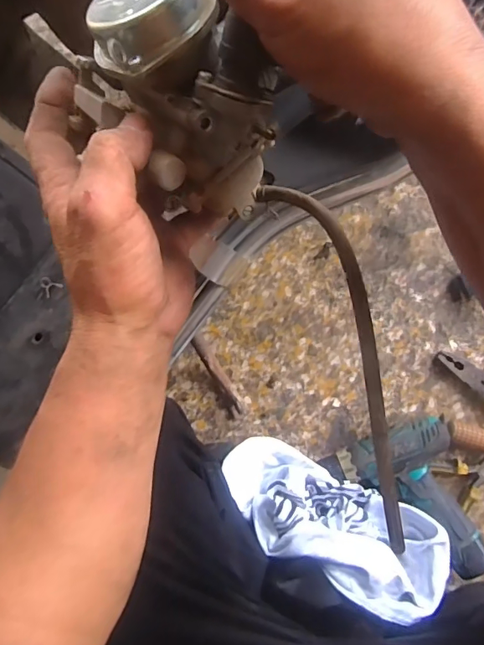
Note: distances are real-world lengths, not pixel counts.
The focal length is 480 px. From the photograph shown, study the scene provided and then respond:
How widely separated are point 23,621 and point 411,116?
28.8 cm

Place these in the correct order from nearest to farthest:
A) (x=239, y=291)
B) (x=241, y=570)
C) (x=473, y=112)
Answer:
1. (x=473, y=112)
2. (x=241, y=570)
3. (x=239, y=291)

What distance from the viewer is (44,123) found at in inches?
10.14

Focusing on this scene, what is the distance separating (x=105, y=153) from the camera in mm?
209

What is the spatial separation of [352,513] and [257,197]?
18.01 inches

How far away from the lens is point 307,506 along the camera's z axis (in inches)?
23.84

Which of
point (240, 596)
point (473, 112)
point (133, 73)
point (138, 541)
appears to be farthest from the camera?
point (240, 596)

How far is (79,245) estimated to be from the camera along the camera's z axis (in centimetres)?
21.5

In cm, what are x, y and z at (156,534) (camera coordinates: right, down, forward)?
(-5.6, 13.9, 31.2)

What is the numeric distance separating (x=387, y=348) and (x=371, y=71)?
0.534 meters

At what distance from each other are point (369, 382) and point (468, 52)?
0.150 m

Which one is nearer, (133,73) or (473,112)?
(473,112)

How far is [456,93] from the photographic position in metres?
0.163

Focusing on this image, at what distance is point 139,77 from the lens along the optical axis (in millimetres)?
206

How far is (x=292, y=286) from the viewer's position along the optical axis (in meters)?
0.685

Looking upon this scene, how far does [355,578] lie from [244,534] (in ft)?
0.438

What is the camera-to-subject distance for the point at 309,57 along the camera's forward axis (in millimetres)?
176

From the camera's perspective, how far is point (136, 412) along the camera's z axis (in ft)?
0.824

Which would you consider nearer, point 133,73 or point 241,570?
point 133,73

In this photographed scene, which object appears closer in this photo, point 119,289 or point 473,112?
point 473,112

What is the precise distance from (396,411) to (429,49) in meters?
0.564

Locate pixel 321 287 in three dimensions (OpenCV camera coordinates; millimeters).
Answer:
(114, -50, 679)

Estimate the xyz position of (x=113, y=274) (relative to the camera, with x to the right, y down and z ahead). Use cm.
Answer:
(-5.9, -2.2, 21.7)
